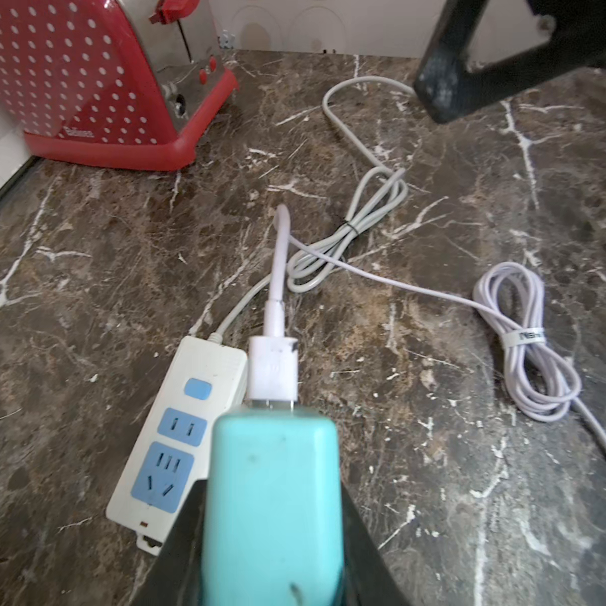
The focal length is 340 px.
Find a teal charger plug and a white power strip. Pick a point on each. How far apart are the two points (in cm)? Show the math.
Teal charger plug: pixel (271, 524), depth: about 6.2 cm
White power strip: pixel (204, 384), depth: about 25.7 cm
Offset across the image: about 5.1 cm
Depth offset = 25.7 - 6.2 = 19.5 cm
Total distance = sqrt(offset across the image^2 + depth offset^2) = sqrt(5.1^2 + 19.5^2) = 20.2 cm
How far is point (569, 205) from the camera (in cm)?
34.2
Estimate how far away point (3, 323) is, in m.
0.343
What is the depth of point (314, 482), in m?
0.064
